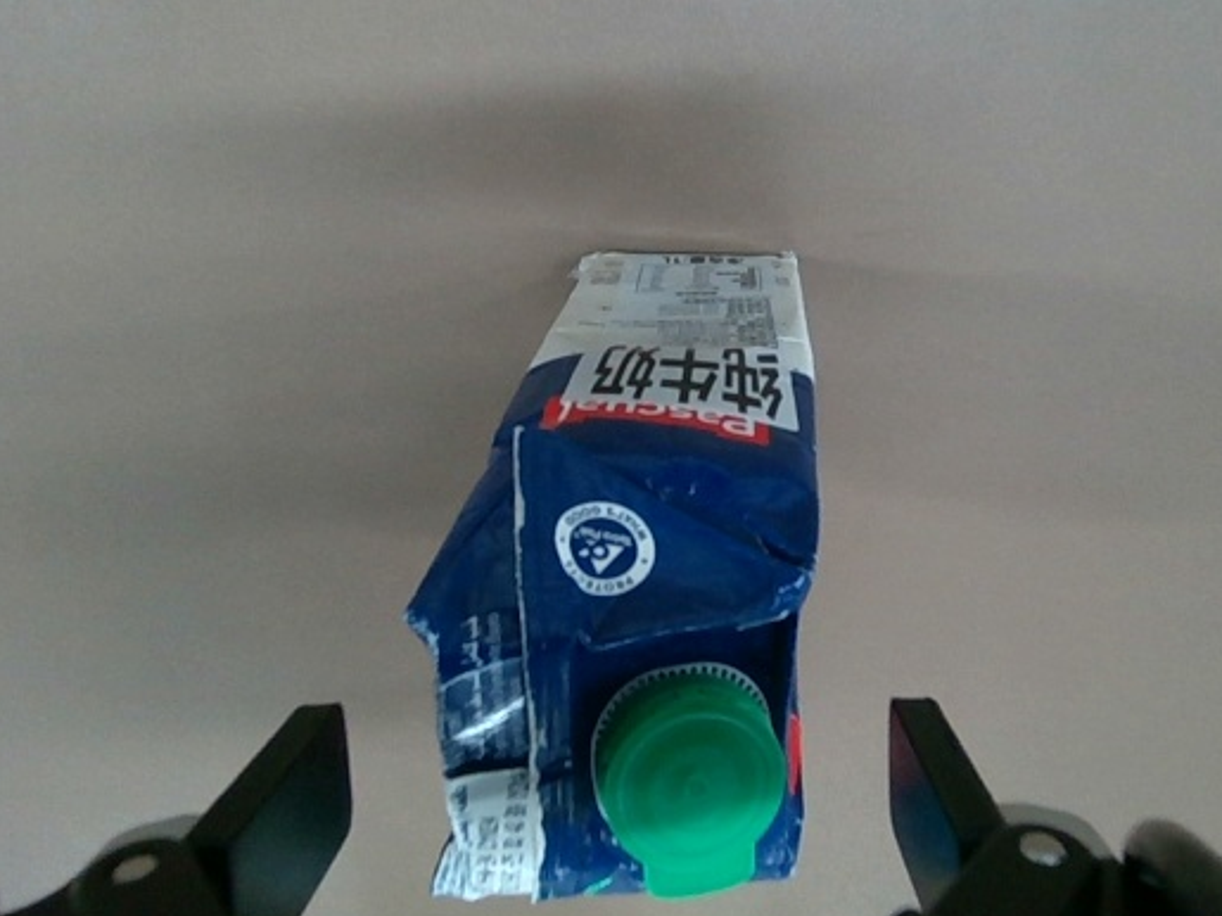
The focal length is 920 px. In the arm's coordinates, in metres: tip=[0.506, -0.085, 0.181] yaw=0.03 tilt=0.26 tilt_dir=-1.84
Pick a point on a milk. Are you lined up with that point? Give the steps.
Milk: at (639, 592)
Going straight down, the gripper lands at: (618, 715)
Error right in the image ≈ 0.004 m
Error up in the image ≈ 0.027 m
Image right, in the arm's axes = (cos(yaw), sin(yaw)) = (cos(0.03), sin(0.03)) = (1.000, 0.030)
Image up, in the arm's axes = (-sin(yaw), cos(yaw)) = (-0.030, 1.000)
Move = error right * image right + error up * image up = 0.004 * (1.000, 0.030) + 0.027 * (-0.030, 1.000) = (0.003, 0.027) m
Goal = tip + move = (0.506, -0.085) + (0.003, 0.027) = (0.509, -0.058) m
Distance to move = sqrt(0.003^2 + 0.027^2) = 0.027 m
Lined up (within 0.02 m)? 0.027 >= 0.02, so no
